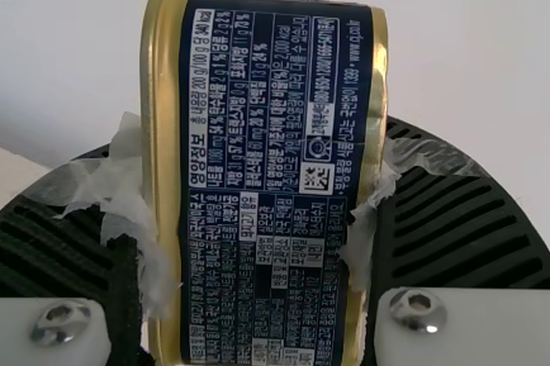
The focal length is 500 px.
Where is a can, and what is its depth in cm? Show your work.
Position in the image: (264, 89)
Endpoints: (145, 176), (377, 176)
Apparent size = 377 − 145 = 232 px
Actual size ≈ 4.7 cm
Depth = focal length × actual size ÷ apparent size = 500 × 4.7 ÷ 232 = 10.1 cm
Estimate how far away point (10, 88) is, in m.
0.564
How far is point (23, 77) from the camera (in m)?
0.559
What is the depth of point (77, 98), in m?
0.602
